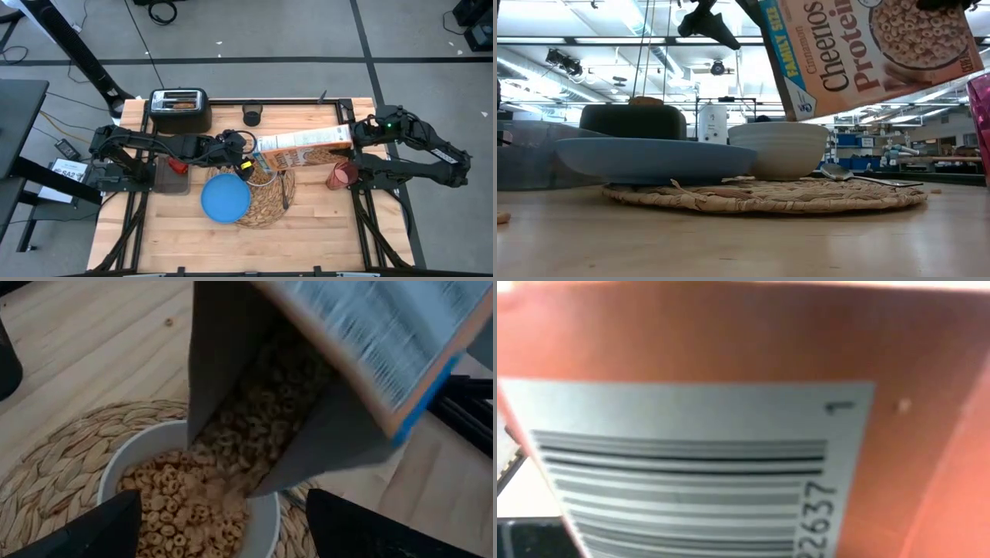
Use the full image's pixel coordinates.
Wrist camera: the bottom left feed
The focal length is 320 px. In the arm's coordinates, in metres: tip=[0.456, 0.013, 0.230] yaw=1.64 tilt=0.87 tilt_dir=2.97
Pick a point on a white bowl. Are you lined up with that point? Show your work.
White bowl: at (191, 528)
Where the gripper would land if lowered straight down: (230, 505)
Offset right in the image ≈ 0.026 m (measured parallel to the ground, though from here the point appears left of the landing spot)
Offset up in the image ≈ 0.033 m (measured parallel to the ground, though from here the point appears below the landing spot)
Image right, in the arm's axes = (cos(yaw), sin(yaw)) = (cos(1.64), sin(1.64)) = (-0.069, 0.998)
Image up, in the arm's axes = (-sin(yaw), cos(yaw)) = (-0.998, -0.069)
Move = offset right * image right + offset up * image up = 0.026 * (-0.069, 0.998) + 0.033 * (-0.998, -0.069) = (-0.035, 0.024) m
New position = tip + move = (0.456, 0.013) + (-0.035, 0.024) = (0.421, 0.037) m
Length of the move = sqrt((-0.035)^2 + 0.024^2) = 0.042 m
Lined up (within 0.02 m)? 0.042 >= 0.02, so no
